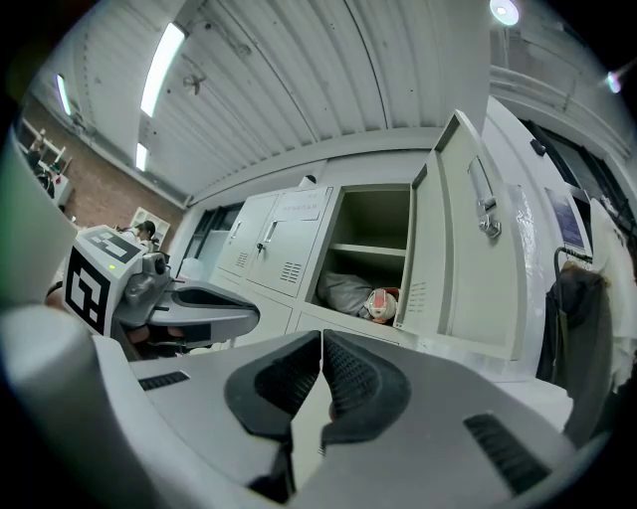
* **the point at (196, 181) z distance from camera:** 2.7 metres
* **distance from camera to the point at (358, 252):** 0.5 metres
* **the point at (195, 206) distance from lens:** 3.4 metres
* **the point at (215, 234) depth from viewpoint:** 2.7 metres
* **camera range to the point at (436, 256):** 0.2 metres
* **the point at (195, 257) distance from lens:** 2.7 metres
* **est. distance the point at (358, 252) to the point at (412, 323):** 0.3 metres
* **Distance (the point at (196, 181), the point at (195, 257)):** 1.8 metres
